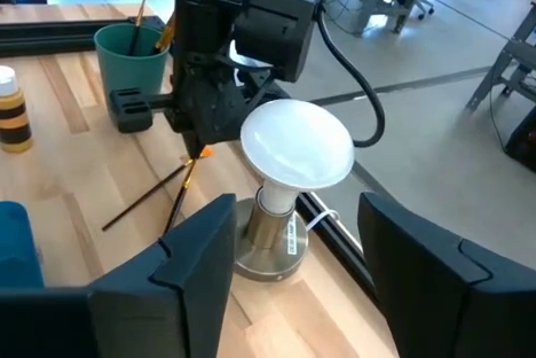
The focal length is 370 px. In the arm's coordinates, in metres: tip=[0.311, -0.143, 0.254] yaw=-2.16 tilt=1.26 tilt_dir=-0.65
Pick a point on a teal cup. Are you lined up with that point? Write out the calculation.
Teal cup: at (131, 71)
Going straight down, the gripper lands: below the picture
Offset right in the picture ≈ -0.149 m
Offset up in the picture ≈ 0.324 m
Picture right, in the arm's axes = (cos(yaw), sin(yaw)) = (cos(-2.16), sin(-2.16)) = (-0.556, -0.831)
Picture up, in the arm's axes = (-sin(yaw), cos(yaw)) = (0.831, -0.556)
Move = offset right × picture right + offset up × picture up = -0.149 × (-0.556, -0.831) + 0.324 × (0.831, -0.556) = (0.352, -0.056) m
New position = tip + move = (0.311, -0.143) + (0.352, -0.056) = (0.663, -0.199) m
Length of the move = √(0.352² + (-0.056)²) = 0.356 m
Lined up (within 0.02 m)? 0.356 ≥ 0.02, so no
